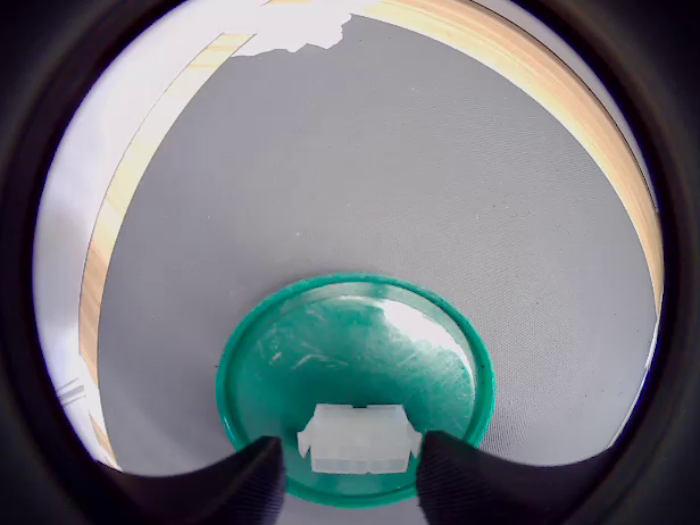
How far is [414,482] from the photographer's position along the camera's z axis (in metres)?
0.082

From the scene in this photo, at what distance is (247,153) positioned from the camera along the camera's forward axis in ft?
0.304

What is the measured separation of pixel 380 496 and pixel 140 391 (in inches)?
4.21

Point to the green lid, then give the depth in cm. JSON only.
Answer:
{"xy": [358, 341], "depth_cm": 8.4}

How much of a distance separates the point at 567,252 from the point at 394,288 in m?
0.067

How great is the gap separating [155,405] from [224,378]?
0.167 ft

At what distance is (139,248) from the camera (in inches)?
3.72

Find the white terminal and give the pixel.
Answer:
(360, 438)

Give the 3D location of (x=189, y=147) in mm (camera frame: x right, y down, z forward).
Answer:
(-59, -43, 94)

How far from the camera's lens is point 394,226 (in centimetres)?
8.9

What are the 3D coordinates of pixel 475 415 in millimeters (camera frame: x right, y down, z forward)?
(39, 47, 81)

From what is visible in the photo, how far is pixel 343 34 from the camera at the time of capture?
0.305 ft

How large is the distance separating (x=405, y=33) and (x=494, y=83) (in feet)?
0.139

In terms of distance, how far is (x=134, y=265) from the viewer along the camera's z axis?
0.310 feet

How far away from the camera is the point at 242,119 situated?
0.093 metres

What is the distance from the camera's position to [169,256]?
0.306ft
